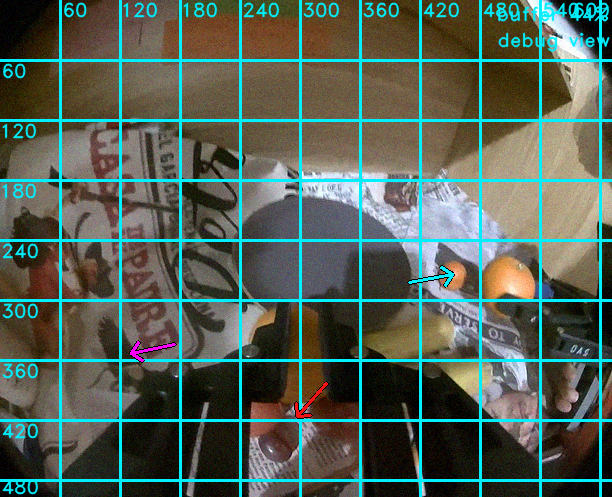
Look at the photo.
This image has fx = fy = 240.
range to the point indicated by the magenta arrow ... 14.7 centimeters
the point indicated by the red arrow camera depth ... 14.4 centimeters
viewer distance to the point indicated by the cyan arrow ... 24.7 centimeters
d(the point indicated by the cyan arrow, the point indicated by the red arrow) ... 23.2 centimeters
